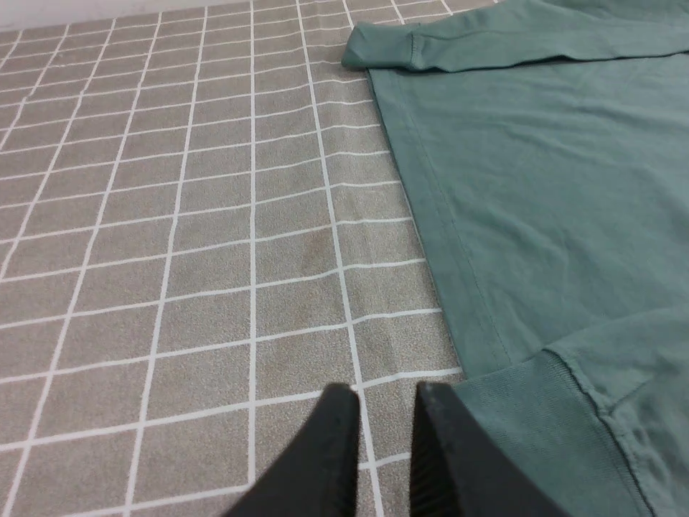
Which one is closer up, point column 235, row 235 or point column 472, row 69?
point column 235, row 235
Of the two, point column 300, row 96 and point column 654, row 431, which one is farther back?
point column 300, row 96
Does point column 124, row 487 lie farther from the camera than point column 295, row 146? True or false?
false
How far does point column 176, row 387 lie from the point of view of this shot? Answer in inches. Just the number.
11.9
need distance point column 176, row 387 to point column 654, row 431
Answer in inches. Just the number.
8.1
